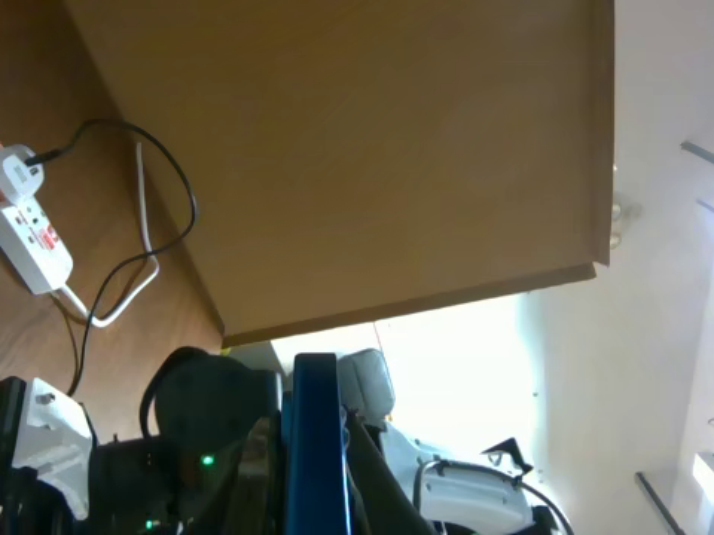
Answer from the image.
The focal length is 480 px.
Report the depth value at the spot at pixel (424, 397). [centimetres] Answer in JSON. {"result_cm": 338.3}
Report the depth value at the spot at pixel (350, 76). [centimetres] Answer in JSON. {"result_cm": 77.4}
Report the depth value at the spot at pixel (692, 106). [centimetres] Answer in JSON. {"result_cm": 234.1}
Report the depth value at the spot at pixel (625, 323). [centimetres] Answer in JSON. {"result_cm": 304.5}
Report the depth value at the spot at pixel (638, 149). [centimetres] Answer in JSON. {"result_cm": 245.9}
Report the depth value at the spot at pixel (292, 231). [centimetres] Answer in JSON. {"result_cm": 91.5}
